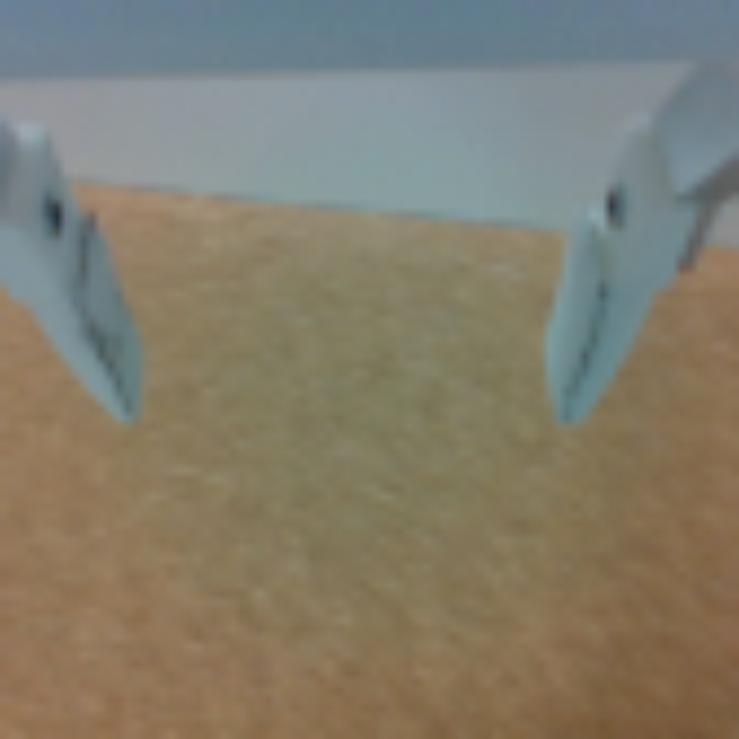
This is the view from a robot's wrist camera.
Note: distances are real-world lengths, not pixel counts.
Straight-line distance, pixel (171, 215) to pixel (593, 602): 32 cm.
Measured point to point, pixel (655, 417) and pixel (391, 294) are 15 cm apart.
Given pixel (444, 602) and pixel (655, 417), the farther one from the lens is pixel (655, 417).
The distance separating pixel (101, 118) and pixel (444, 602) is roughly 35 cm.
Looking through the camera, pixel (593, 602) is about 38 cm away.
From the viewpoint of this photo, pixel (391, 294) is 49 cm away.
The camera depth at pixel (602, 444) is 43 cm.
